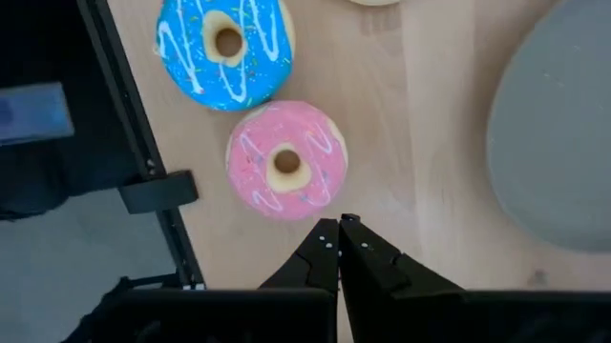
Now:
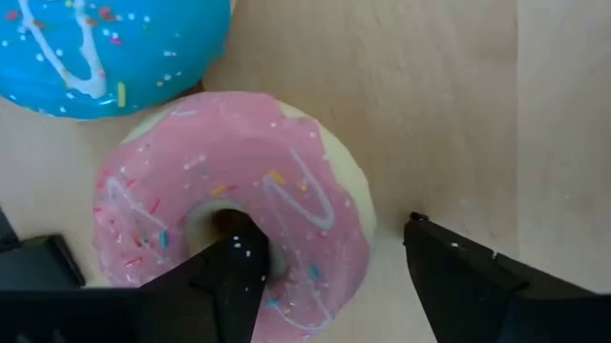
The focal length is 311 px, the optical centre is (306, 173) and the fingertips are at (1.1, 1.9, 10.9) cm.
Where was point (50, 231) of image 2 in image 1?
[185, 168]
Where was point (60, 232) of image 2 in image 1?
[190, 169]
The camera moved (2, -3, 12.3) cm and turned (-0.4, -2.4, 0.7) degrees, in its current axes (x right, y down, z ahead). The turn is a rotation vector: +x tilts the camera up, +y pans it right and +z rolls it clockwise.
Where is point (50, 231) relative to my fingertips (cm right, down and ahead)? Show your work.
Same point in image 1: (185, 168)
Lens distortion: small
Corrected for the turn = (185, 168) rotated by (0.4, 2.4, -0.7) degrees = (200, 167)
Shift in x = 200 − 50 = 150 px
Pixels from centre = 200 − 306 = -106 px
Depth = (focal length × move right − pixels from centre × move ahead) / shift = (311 × 2 − (-106) × 12.3) / 150 = (622 − (-1303.8)) / 150 = 1925.8 / 150 = 12.8 cm
Right of the camera ≈ -10.7 cm
Down from the camera ≈ 2.4 cm
Offset = (right, down, depth) − fingertips = (-10.7, 2.4, 12.8) − (1.1, 1.9, 10.9) = (-11.8, 0.5, 1.9) cm
If I closed now, would that point be between the fingertips? no
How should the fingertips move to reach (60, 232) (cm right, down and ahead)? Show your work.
Same point in image 1: (190, 169)
Lens distortion: small
Corrected for the turn = (190, 169) rotated by (0.4, 2.4, -0.7) degrees = (205, 168)
Shift in x = 205 − 60 = 145 px
Pixels from centre = 205 − 306 = -101 px
Depth = (focal length × move right − pixels from centre × move ahead) / shift = (311 × 2 − (-101) × 12.3) / 145 = (622 − (-1242.3)) / 145 = 1864.3 / 145 = 12.9 cm
Right of the camera ≈ -10.4 cm
Down from the camera ≈ 2.5 cm
Offset = (right, down, depth) − fingertips = (-10.4, 2.5, 12.9) − (1.1, 1.9, 10.9) = (-11.5, 0.6, 2.0) cm
If I closed now, would that point be between the fingertips? no
